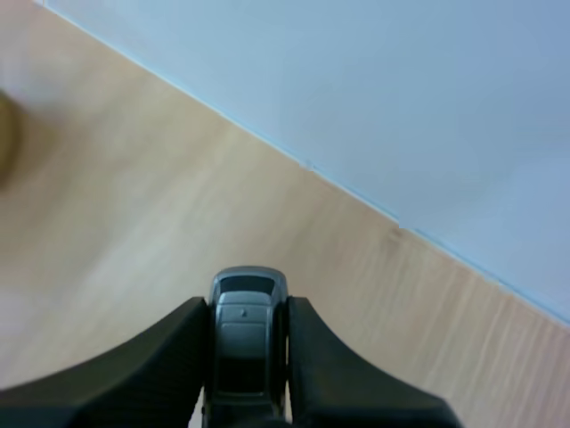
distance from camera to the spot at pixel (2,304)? 0.196 metres
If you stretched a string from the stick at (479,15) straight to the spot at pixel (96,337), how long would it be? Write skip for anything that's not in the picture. skip
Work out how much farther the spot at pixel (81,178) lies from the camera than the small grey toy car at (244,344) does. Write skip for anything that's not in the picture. 0.122 metres
